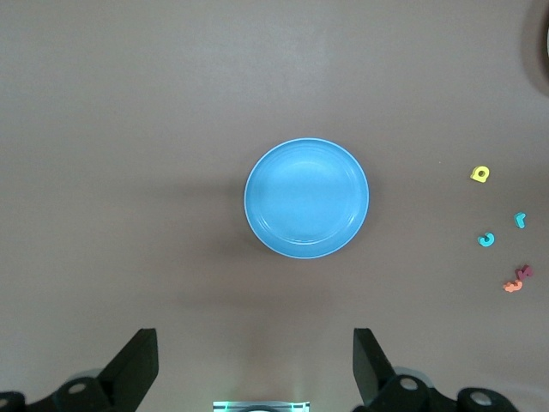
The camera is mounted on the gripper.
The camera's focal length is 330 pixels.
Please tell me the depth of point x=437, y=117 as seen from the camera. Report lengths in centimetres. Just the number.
52.0

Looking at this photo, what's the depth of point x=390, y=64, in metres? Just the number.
0.497

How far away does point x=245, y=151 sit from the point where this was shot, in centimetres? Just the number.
52.6

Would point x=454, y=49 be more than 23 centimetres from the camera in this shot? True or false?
True

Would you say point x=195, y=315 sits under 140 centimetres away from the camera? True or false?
True

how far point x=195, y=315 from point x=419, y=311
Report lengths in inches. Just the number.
16.4

